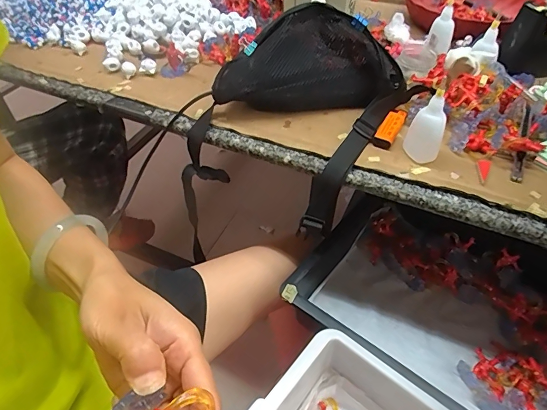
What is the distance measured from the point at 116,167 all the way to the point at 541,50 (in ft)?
2.871

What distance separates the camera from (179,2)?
2.371ft

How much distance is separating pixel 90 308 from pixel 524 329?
587mm

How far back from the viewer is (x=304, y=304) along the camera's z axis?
0.535 m

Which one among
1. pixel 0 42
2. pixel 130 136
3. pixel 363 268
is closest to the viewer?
pixel 0 42

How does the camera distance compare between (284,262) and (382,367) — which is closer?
(382,367)

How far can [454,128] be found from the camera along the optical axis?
0.525 meters

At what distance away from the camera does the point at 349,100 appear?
1.816 feet

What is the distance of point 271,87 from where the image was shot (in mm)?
535

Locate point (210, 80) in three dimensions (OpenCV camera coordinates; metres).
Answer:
(-0.102, -0.202, 0.642)

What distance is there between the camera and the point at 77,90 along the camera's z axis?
62.7 centimetres

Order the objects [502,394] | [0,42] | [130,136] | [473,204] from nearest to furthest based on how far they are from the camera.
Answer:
[0,42]
[473,204]
[502,394]
[130,136]

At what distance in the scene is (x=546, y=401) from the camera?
1.721 feet

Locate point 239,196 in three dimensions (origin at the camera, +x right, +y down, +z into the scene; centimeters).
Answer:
(-12.5, -3.0, 143.7)

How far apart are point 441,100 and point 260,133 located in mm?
225

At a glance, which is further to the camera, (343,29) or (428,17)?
(428,17)

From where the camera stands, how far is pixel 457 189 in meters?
0.458

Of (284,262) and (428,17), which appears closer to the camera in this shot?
(284,262)

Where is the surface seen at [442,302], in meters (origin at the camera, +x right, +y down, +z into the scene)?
(0.271, 0.156, 0.638)

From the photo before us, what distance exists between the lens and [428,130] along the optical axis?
462mm

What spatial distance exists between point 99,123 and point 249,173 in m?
0.631

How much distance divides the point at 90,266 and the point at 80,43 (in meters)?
0.582

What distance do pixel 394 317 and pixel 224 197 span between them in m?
0.935
